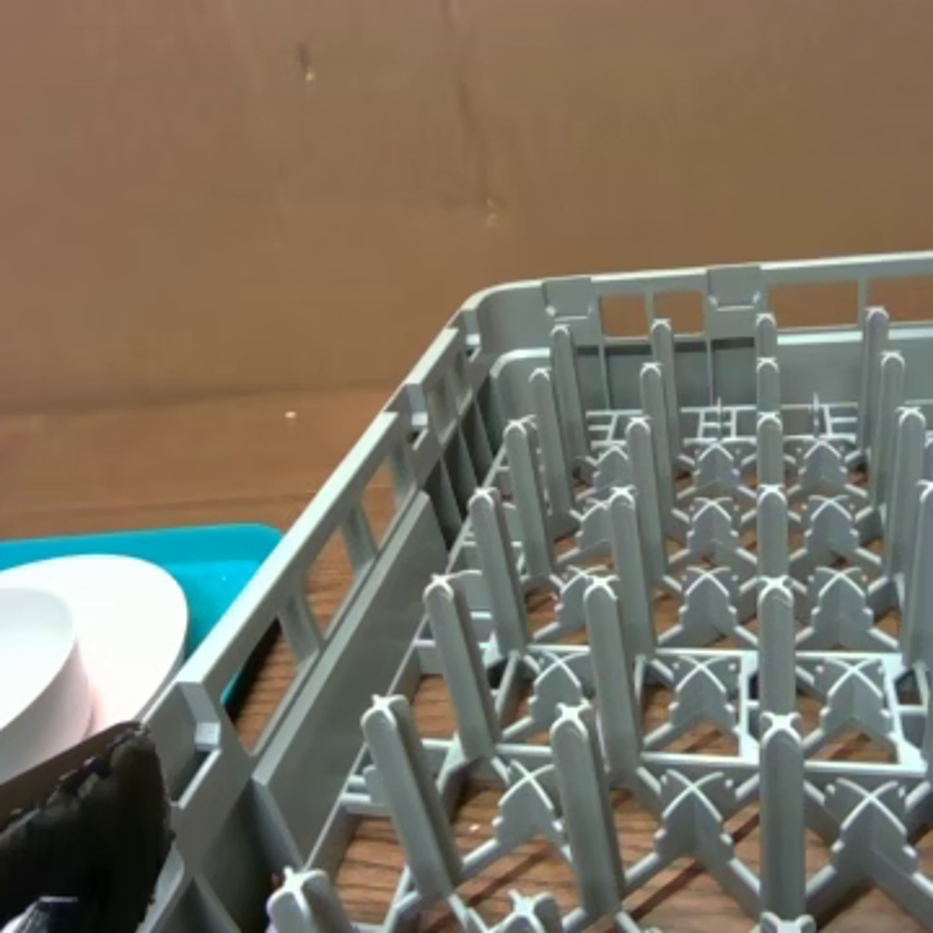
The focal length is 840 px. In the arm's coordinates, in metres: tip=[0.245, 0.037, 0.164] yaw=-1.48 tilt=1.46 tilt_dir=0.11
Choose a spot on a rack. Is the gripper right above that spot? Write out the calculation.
Rack: pixel (830, 597)
Spot straight below the gripper: below the image
Error right in the image ≈ 0.084 m
Error up in the image ≈ 0.194 m
Image right, in the arm's axes = (cos(yaw), sin(yaw)) = (cos(-1.48), sin(-1.48)) = (0.091, -0.996)
Image up, in the arm's axes = (-sin(yaw), cos(yaw)) = (0.996, 0.091)
Move = error right * image right + error up * image up = 0.084 * (0.091, -0.996) + 0.194 * (0.996, 0.091) = (0.201, -0.066) m
Goal = tip + move = (0.245, 0.037) + (0.201, -0.066) = (0.446, -0.029) m
Distance to move = sqrt(0.201^2 + (-0.066)^2) = 0.212 m
Lined up (within 0.02 m)? 0.212 >= 0.02, so no
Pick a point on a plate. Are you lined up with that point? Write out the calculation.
Plate: pixel (154, 610)
Spot straight below the gripper: below the image
Error right in the image ≈ -0.220 m
Error up in the image ≈ 0.240 m
Image right, in the arm's axes = (cos(yaw), sin(yaw)) = (cos(-1.48), sin(-1.48)) = (0.091, -0.996)
Image up, in the arm's axes = (-sin(yaw), cos(yaw)) = (0.996, 0.091)
Move = error right * image right + error up * image up = -0.220 * (0.091, -0.996) + 0.240 * (0.996, 0.091) = (0.219, 0.241) m
Goal = tip + move = (0.245, 0.037) + (0.219, 0.241) = (0.464, 0.278) m
Distance to move = sqrt(0.219^2 + 0.241^2) = 0.326 m
Lined up (within 0.02 m)? 0.326 >= 0.02, so no
